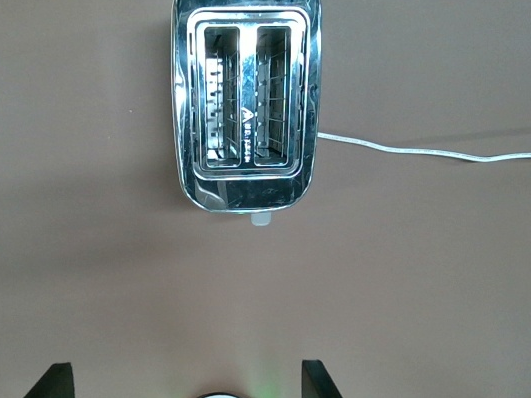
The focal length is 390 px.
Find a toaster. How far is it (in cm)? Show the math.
Position in the image: (245, 96)
Opposite edges: (172, 105), (319, 105)
Span in pixels = 319 - 172 = 147 px
Real span ~ 15.5 cm
Distance = focal length * real span / span in pixels = 390 * 15.5 / 147 = 41.1 cm
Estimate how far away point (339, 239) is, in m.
0.648
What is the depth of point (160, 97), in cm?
56.4
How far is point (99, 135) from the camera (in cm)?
57.5
